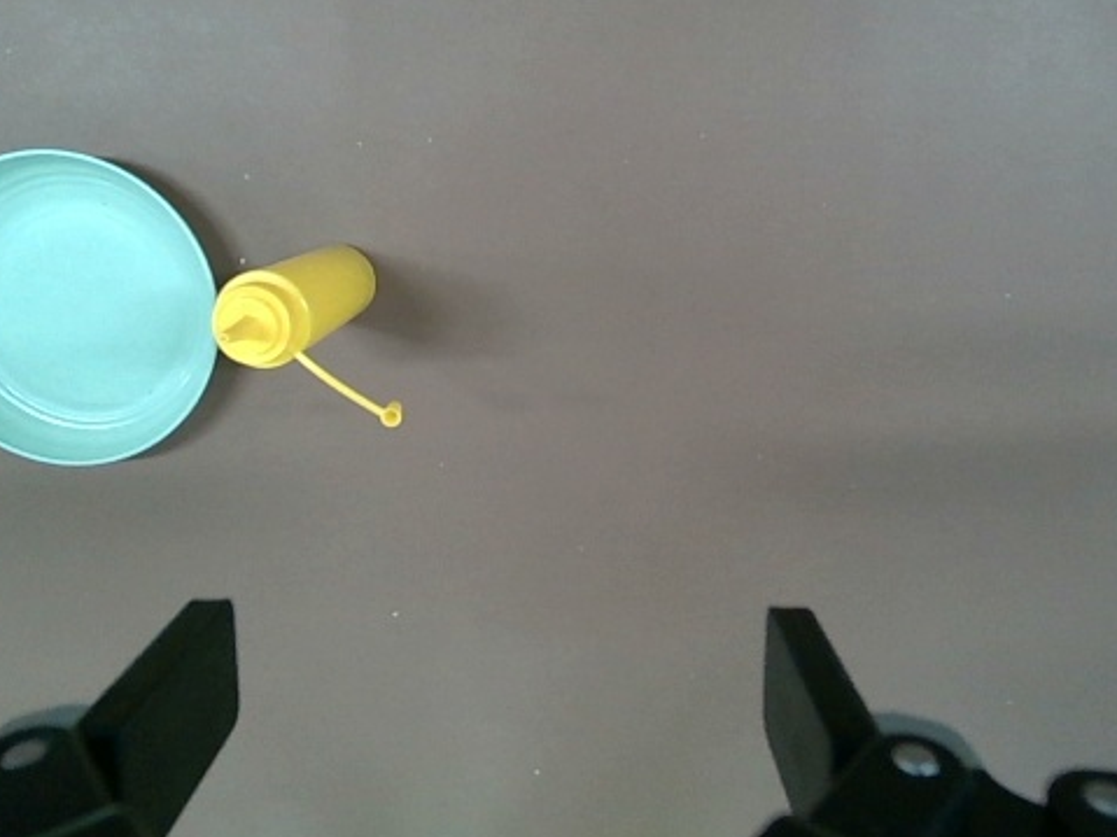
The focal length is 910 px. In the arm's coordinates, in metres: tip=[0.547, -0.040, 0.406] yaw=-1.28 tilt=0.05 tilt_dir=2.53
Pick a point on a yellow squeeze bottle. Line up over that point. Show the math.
Yellow squeeze bottle: pixel (274, 311)
Going straight down, the gripper lands at: (567, 300)
Offset right in the image ≈ -0.134 m
Offset up in the image ≈ 0.017 m
Image right, in the arm's axes = (cos(yaw), sin(yaw)) = (cos(-1.28), sin(-1.28)) = (0.287, -0.958)
Image up, in the arm's axes = (-sin(yaw), cos(yaw)) = (0.958, 0.287)
Move = offset right × image right + offset up × image up = -0.134 × (0.287, -0.958) + 0.017 × (0.958, 0.287) = (-0.022, 0.133) m
Goal = tip + move = (0.547, -0.040) + (-0.022, 0.133) = (0.525, 0.093) m
Distance to move = √((-0.022)² + 0.133²) = 0.135 m
Already lined up (within 0.02 m)? 0.135 ≥ 0.02, so no
